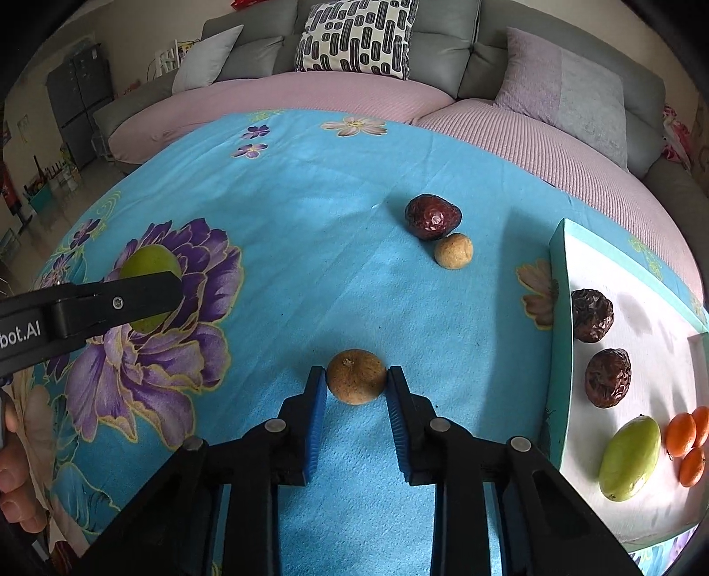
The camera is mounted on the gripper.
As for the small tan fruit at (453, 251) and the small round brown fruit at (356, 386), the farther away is the small tan fruit.
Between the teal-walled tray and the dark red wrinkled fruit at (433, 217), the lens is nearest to the teal-walled tray.
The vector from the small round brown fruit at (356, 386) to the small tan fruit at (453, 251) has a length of 10 centimetres.
